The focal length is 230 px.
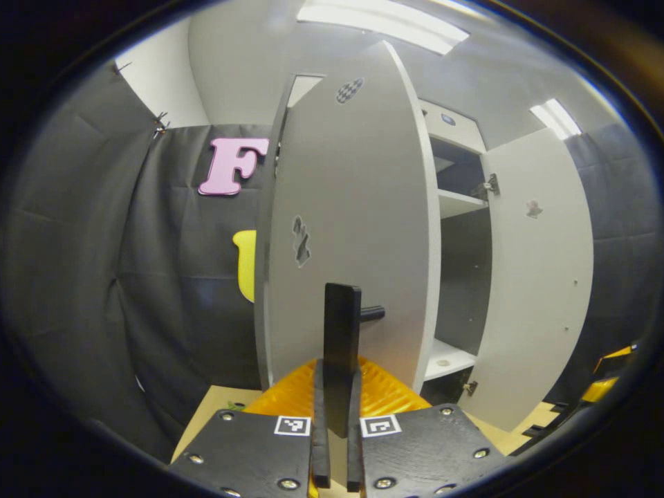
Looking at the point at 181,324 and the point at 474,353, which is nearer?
the point at 474,353

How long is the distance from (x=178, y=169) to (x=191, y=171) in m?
0.06

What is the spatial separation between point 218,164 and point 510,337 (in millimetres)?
1119

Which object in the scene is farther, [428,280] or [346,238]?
[346,238]

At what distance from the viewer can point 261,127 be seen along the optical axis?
2.603ft

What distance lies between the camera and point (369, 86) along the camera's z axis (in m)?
0.14

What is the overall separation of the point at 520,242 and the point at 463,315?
281mm

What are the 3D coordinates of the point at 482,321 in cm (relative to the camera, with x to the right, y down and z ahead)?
(40.6, 21.9, 46.7)

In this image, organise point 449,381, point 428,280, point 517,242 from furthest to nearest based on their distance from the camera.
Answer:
point 449,381 > point 517,242 > point 428,280

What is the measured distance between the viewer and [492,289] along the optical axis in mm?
446

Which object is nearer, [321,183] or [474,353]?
[321,183]

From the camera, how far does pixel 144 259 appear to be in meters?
0.60

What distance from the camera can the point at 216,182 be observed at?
0.71 m

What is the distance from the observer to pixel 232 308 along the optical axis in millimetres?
728

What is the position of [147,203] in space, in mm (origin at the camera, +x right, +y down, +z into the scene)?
(-693, -201, 602)

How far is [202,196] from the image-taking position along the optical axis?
68.6 cm

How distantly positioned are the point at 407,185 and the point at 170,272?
0.83 metres

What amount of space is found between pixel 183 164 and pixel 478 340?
1.21 m

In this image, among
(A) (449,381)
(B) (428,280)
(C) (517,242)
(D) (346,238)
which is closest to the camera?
(B) (428,280)

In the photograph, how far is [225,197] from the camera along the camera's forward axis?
0.72m

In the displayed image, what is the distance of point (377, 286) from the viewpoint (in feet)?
0.42

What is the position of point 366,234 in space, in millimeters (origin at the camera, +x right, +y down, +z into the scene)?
(22, -10, 137)

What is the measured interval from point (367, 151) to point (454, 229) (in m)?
0.52
